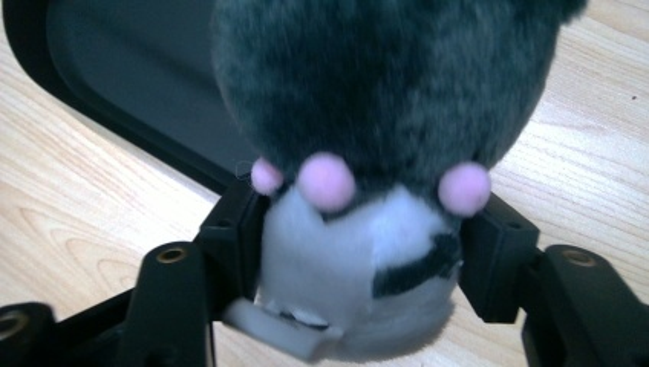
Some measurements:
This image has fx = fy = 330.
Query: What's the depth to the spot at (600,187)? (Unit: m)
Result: About 0.185 m
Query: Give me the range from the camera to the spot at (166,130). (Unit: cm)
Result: About 22.6 cm
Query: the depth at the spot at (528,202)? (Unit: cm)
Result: About 19.0 cm
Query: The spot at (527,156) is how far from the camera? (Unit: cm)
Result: About 19.2 cm
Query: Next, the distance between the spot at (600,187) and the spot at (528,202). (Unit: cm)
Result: About 3.9 cm
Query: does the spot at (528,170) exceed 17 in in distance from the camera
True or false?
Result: False
